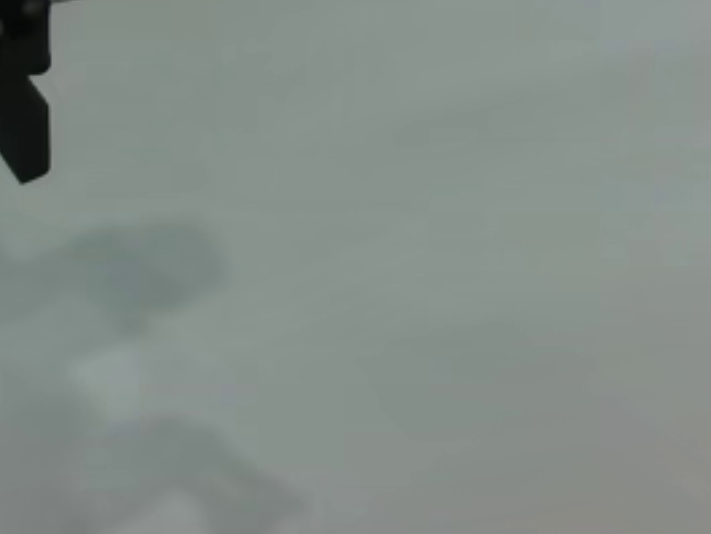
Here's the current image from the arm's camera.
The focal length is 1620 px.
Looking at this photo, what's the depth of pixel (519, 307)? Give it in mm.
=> 512
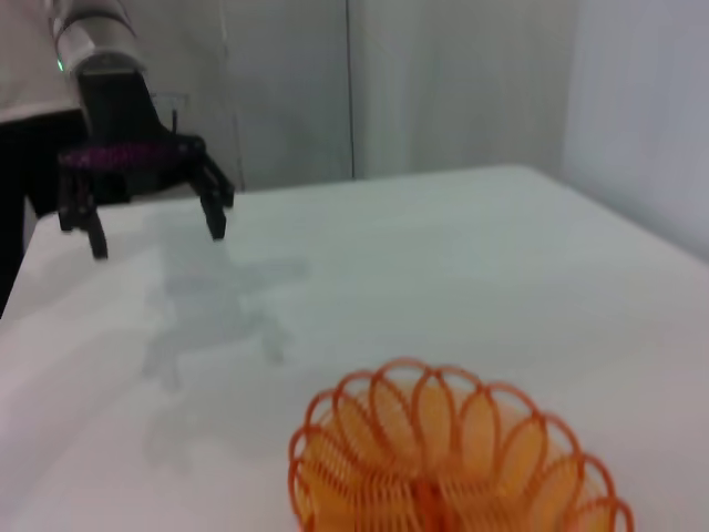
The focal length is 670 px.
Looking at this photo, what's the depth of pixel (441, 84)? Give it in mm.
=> 1244
